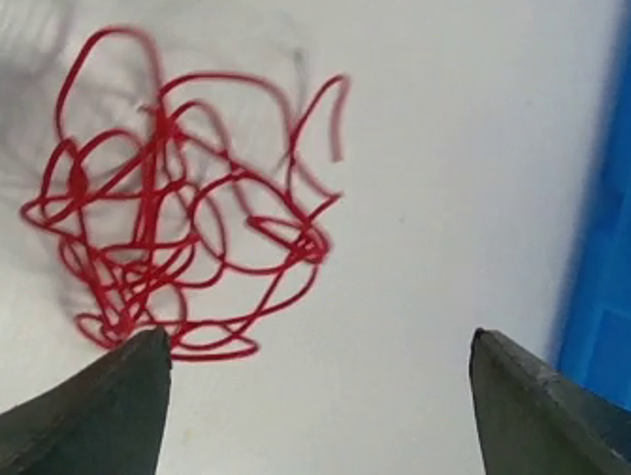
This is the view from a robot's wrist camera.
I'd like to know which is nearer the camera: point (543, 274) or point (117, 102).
point (117, 102)
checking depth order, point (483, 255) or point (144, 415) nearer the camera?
point (144, 415)
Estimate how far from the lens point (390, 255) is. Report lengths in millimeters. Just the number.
298
